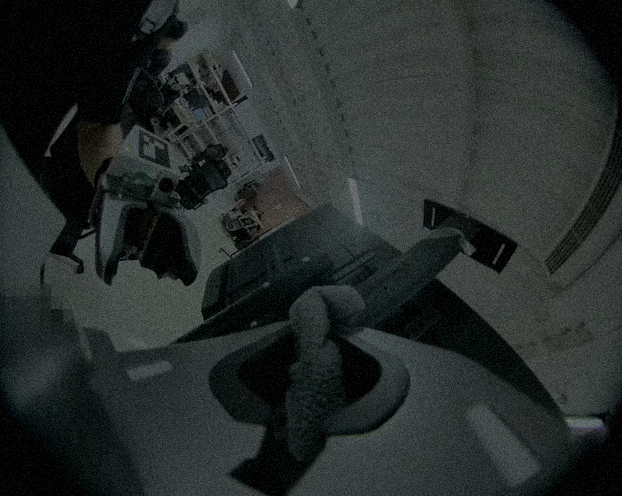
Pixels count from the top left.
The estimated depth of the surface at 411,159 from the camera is 1.30 m.
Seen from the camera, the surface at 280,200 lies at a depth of 5.82 m.
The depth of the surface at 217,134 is 3.44 m.
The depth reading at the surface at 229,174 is 2.22 m.
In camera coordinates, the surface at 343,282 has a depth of 0.36 m.
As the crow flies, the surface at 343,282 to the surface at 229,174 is 2.69 m.
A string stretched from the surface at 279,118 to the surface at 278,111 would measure 0.29 m.
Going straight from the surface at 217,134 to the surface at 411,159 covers 5.02 m.
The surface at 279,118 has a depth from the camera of 3.73 m.
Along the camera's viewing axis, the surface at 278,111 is 3.44 m out.
